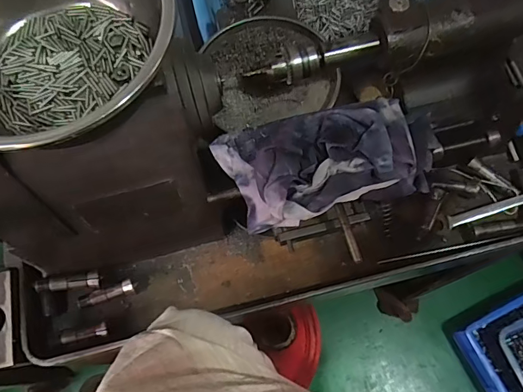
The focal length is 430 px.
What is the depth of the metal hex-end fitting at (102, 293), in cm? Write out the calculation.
Edge pixels: (77, 301), (133, 286)
Real size ≈ 7.4 cm
Size in pixels = sqrt((133 - 77)^2 + (301 - 286)^2) = 58 px
Depth = focal length * real size / size in pixels = 430 * 7.4 / 58 = 54.9 cm
